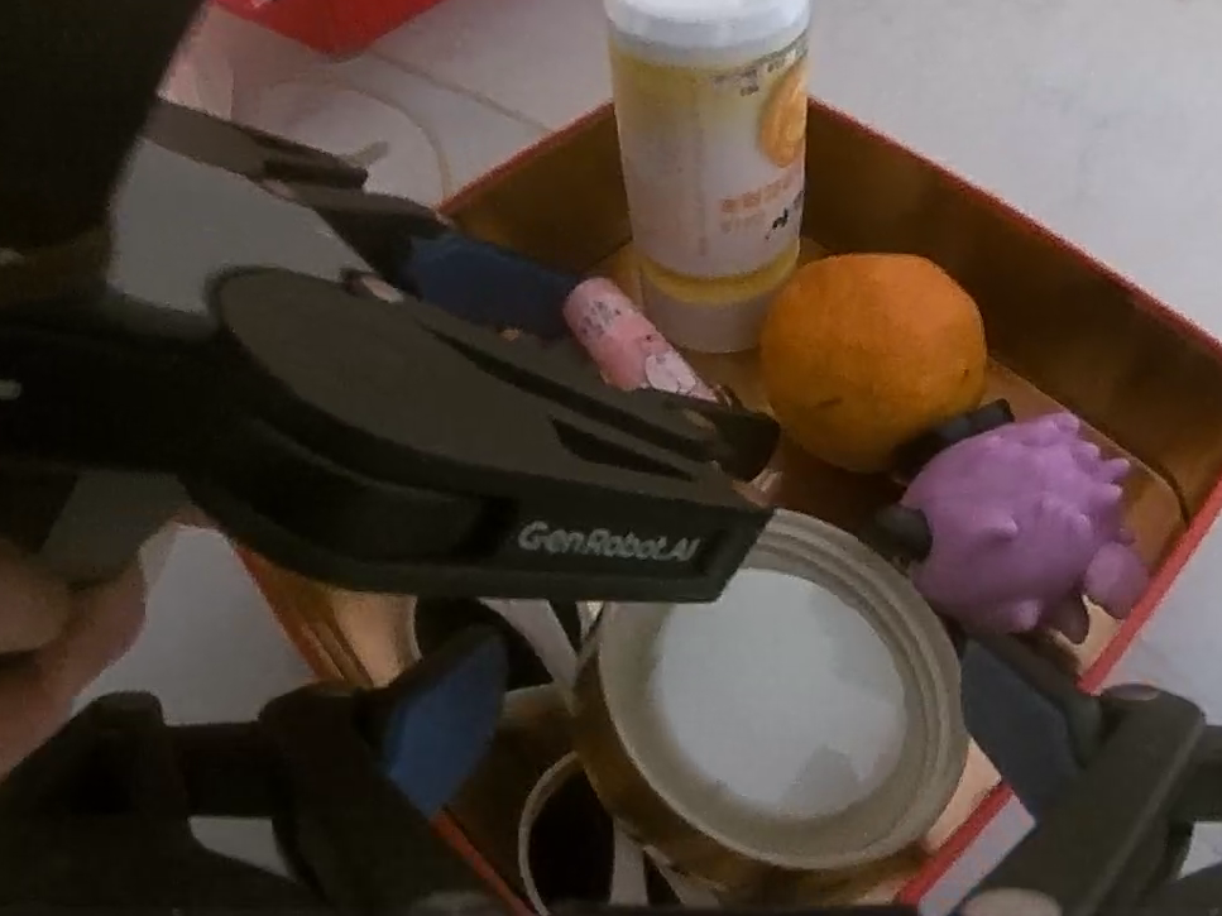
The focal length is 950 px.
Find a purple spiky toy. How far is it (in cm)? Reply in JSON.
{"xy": [1020, 508], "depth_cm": 18.0}
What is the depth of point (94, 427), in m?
0.081
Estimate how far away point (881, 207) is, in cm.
24.4
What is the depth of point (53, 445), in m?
0.078
